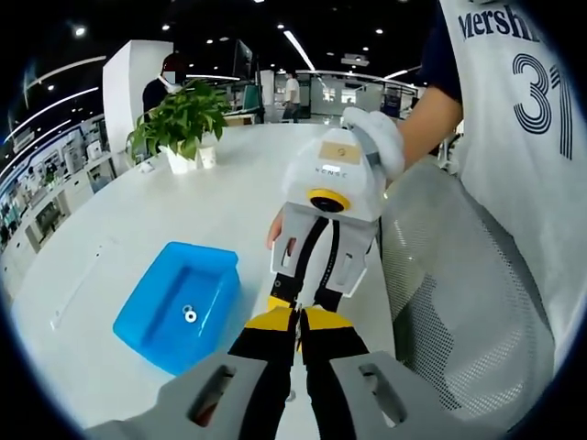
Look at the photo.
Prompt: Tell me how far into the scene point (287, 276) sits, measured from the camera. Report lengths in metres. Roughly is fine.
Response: I'd estimate 0.16m.

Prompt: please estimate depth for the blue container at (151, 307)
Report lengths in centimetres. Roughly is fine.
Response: Its depth is about 19cm.

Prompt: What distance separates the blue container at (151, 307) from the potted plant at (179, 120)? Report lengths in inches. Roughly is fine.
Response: Roughly 20in in a straight line.

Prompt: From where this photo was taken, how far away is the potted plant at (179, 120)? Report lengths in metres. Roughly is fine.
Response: 0.44m, roughly.

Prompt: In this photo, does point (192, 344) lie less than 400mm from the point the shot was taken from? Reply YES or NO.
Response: YES

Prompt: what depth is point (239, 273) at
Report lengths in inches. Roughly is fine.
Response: Estimated at 11in.

